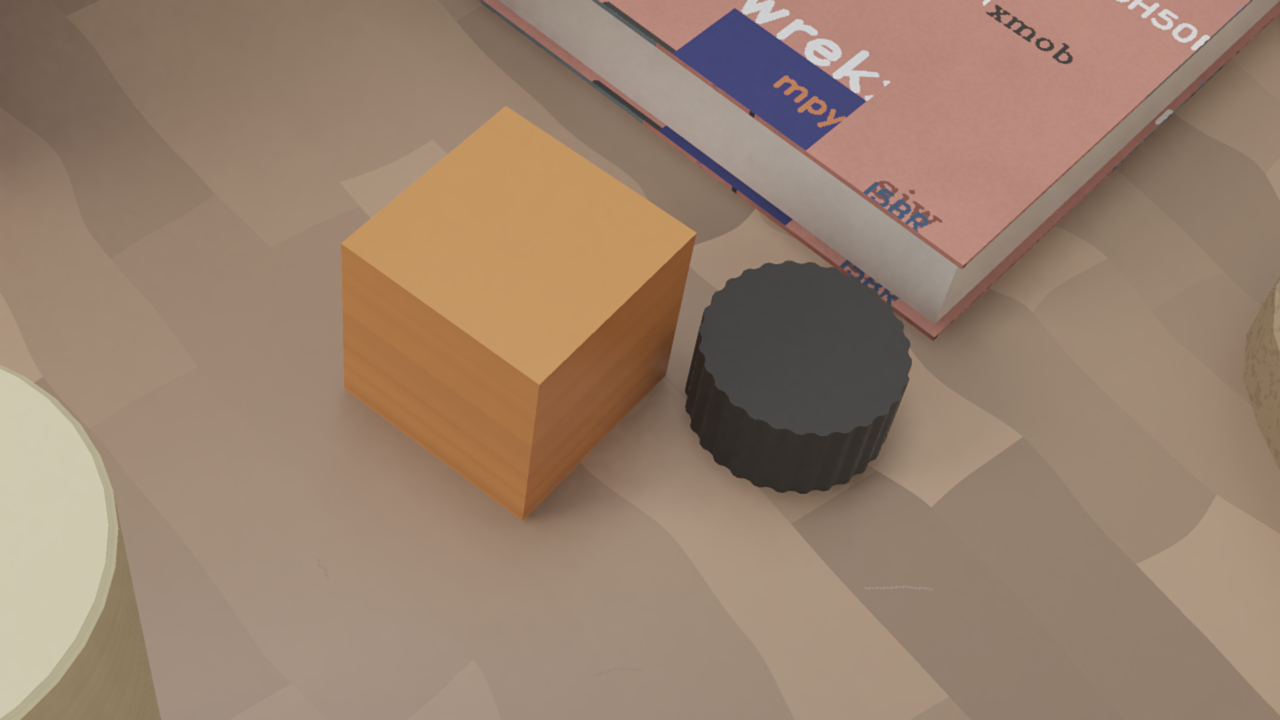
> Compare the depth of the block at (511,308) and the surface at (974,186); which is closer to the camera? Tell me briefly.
The closer one is the block at (511,308).
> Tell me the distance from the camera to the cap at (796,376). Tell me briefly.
Roughly 27.0 cm from the viewpoint.
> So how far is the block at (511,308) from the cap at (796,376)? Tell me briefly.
I get 4.5 cm.
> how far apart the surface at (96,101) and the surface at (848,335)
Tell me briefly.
12.6 cm
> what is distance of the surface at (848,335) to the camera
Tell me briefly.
Somewhere near 27.5 cm.
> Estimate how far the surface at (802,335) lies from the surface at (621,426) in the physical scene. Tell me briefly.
Around 3.0 cm.
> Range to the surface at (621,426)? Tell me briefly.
28.0 cm.
